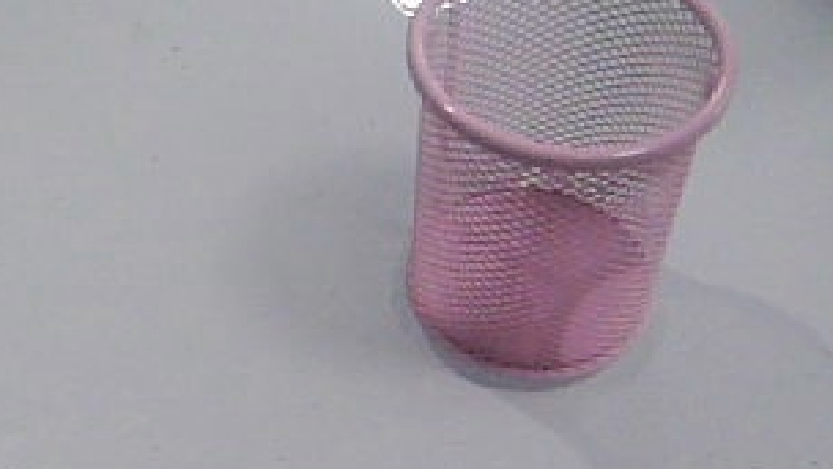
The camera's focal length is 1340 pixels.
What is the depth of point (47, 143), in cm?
47.7
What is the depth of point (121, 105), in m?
0.491
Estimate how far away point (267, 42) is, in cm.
51.3
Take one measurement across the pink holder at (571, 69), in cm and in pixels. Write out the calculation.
Actual size ≈ 7.4 cm
Edge pixels: (417, 164), (689, 164)
Apparent size = 689 − 417 = 272 px
